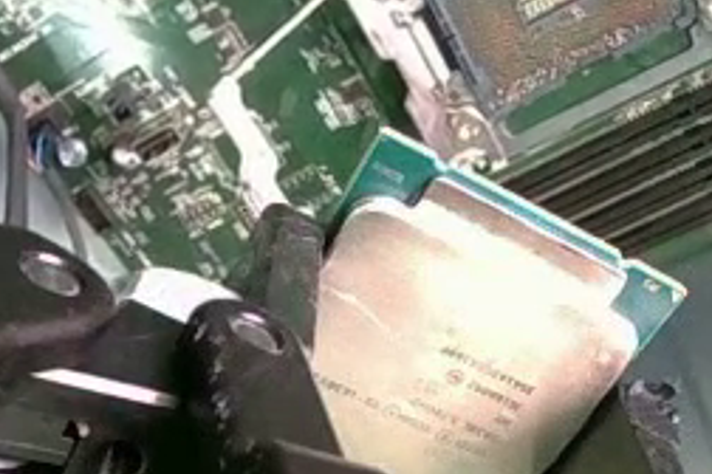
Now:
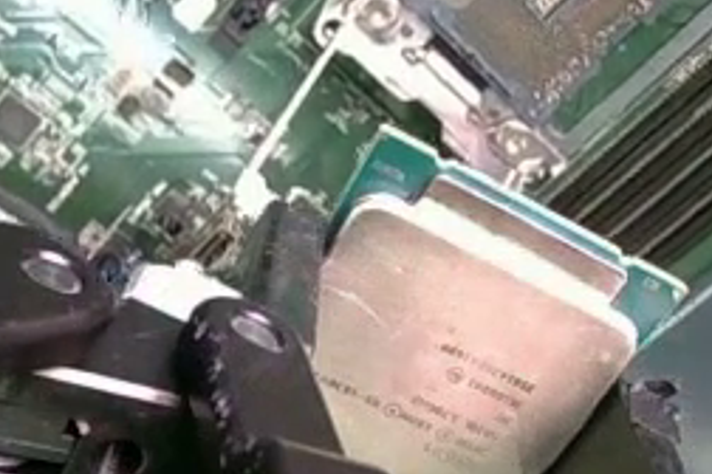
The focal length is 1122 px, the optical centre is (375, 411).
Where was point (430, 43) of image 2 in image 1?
[420, 12]
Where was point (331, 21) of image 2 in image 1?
out of view
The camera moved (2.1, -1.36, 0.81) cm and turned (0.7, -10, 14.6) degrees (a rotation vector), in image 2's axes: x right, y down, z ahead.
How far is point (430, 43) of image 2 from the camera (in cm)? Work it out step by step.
Same point in image 1: (420, 12)
Lens distortion: small
Without the rotation = (420, 12) rotated by (-0.7, 10, -14.6) degrees = (514, -2)
Shift in x = 514 - 430 = 84 px
Pixels from centre = 514 - 375 = 139 px
Depth = (focal length · move right - pixels from centre · move ahead) / shift = (1122 · 2.1 - 139 · 0.81) / 84 = (2356.2 - 112.59) / 84 = 2243.61 / 84 = 26.7 cm
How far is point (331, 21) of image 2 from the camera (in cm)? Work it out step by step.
Same point in image 1: out of view, so can't triangulate
Depth ≈ 27.3 cm
